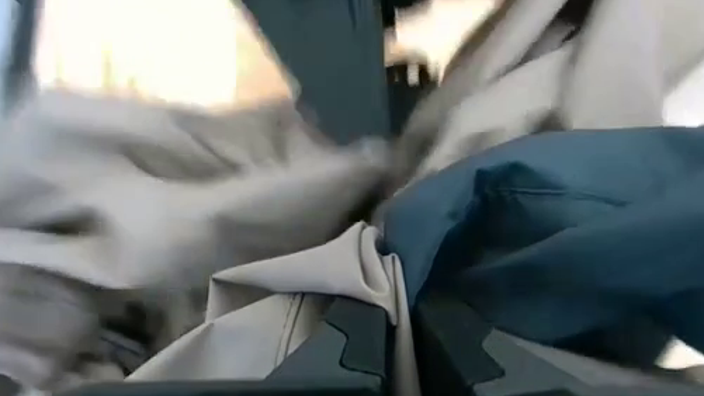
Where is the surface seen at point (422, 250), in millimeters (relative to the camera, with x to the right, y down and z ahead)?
(15, 11, 95)

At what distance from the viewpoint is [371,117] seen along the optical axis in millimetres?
142

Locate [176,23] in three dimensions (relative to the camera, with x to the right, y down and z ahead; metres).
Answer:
(-0.141, -0.140, 0.365)

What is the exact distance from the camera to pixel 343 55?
0.139m

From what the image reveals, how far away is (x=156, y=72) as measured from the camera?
0.343m

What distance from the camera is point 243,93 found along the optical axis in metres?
0.340

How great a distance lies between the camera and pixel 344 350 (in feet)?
0.213

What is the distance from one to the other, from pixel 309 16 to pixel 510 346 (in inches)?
4.37

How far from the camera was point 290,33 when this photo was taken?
139 millimetres

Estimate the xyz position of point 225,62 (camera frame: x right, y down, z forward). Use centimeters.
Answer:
(-9.8, -10.5, 35.2)

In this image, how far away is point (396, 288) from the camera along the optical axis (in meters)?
0.090

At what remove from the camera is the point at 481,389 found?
0.183 ft

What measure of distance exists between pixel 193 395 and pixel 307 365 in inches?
1.12

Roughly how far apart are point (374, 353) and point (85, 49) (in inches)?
14.79

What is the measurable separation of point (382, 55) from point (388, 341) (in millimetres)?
93

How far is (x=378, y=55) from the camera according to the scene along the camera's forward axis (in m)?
0.138
